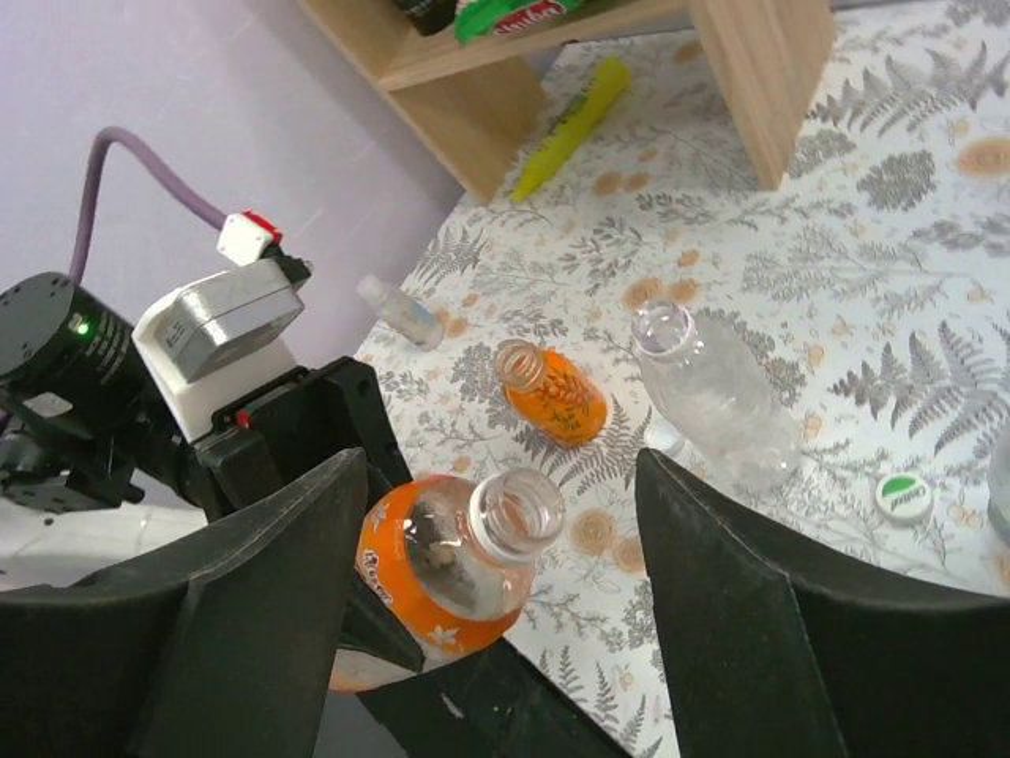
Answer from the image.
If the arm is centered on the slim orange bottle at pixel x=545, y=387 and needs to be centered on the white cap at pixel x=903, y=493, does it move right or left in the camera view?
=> right
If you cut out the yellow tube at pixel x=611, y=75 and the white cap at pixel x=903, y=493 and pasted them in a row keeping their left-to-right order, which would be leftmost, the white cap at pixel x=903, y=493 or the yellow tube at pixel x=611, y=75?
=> the yellow tube
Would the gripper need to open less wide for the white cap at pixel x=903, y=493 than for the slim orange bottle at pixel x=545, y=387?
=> yes
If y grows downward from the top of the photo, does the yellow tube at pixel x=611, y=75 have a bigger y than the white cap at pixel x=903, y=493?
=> no
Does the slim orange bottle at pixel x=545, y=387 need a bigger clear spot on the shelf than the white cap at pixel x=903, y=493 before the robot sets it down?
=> yes
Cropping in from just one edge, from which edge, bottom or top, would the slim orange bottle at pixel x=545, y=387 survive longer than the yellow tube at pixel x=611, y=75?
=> top
